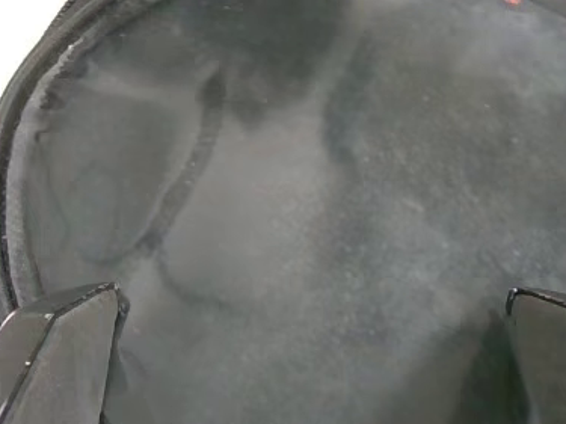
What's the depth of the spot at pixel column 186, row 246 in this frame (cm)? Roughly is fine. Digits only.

11

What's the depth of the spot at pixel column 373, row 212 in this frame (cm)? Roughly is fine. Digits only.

12

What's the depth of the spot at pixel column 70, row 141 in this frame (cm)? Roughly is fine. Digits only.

12

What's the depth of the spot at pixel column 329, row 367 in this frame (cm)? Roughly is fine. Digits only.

10

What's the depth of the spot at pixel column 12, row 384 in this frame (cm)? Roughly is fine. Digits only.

6

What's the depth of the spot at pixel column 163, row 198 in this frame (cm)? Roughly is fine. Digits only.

12

